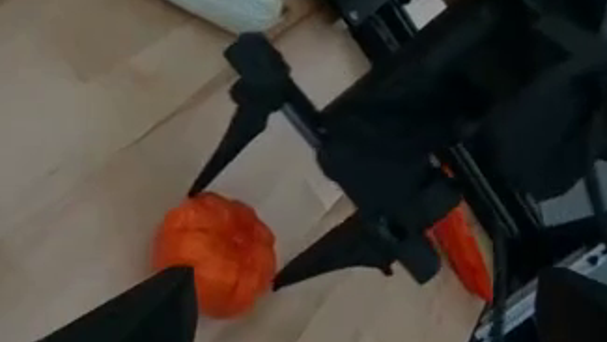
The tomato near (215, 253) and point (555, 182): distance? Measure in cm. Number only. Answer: 18.9
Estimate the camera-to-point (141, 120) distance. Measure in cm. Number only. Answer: 41.5
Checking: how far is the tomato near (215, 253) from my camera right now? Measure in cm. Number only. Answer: 35.3
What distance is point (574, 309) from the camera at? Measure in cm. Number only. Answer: 9.0
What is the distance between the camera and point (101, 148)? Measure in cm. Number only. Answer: 39.1
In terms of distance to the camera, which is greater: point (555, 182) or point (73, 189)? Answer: point (73, 189)
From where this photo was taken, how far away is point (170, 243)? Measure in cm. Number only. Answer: 35.4
